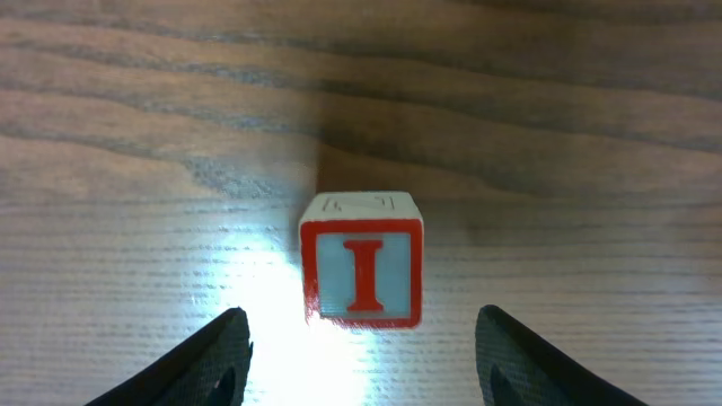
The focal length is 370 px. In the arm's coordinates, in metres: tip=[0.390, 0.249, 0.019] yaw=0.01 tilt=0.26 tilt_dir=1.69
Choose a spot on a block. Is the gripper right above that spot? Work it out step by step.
Block: pixel (362, 226)
Where the gripper would land: (356, 335)
Offset right in the image: about 0.001 m
Offset up in the image: about 0.030 m
Image right, in the arm's axes = (cos(yaw), sin(yaw)) = (cos(0.01), sin(0.01)) = (1.000, 0.010)
Image up, in the arm's axes = (-sin(yaw), cos(yaw)) = (-0.010, 1.000)
Move = offset right * image right + offset up * image up = 0.001 * (1.000, 0.010) + 0.030 * (-0.010, 1.000) = (0.001, 0.030) m
New position = tip + move = (0.390, 0.249) + (0.001, 0.030) = (0.391, 0.279) m
Length of the move = sqrt(0.001^2 + 0.030^2) = 0.030 m
Lined up (within 0.02 m)? 0.030 >= 0.02, so no
